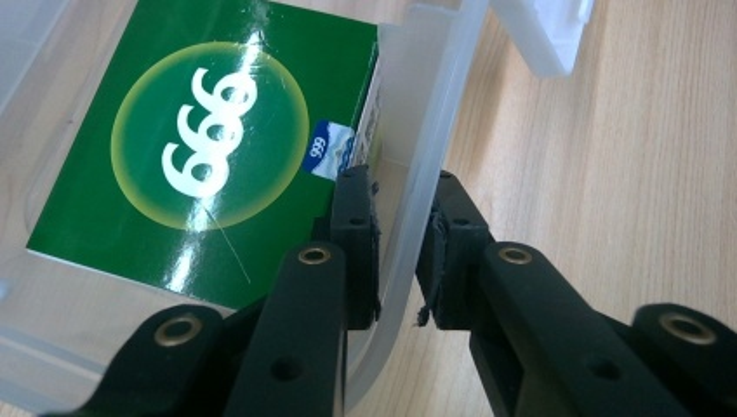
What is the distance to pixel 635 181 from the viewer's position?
0.176 m

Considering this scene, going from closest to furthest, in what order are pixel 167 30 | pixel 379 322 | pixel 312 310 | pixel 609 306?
pixel 312 310, pixel 379 322, pixel 167 30, pixel 609 306

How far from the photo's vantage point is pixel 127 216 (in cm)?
9.7

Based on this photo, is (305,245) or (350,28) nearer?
(305,245)

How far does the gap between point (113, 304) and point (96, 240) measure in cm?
9.4

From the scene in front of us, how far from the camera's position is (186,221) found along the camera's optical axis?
97 mm

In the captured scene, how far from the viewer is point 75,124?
0.190 m

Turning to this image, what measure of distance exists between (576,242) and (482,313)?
0.382 ft

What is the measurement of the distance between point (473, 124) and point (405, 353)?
112mm

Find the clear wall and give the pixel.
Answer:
(409, 252)

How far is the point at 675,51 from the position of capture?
0.189 m

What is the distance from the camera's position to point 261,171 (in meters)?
0.100

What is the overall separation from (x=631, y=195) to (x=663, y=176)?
18 millimetres

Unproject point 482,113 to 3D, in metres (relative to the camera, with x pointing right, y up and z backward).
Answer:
(0.056, 0.047, -0.186)

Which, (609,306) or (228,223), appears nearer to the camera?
(228,223)

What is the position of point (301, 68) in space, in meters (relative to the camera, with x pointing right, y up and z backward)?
(-0.019, 0.040, -0.106)

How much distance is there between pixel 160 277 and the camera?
95mm

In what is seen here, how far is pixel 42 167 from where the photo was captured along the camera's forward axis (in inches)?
7.31
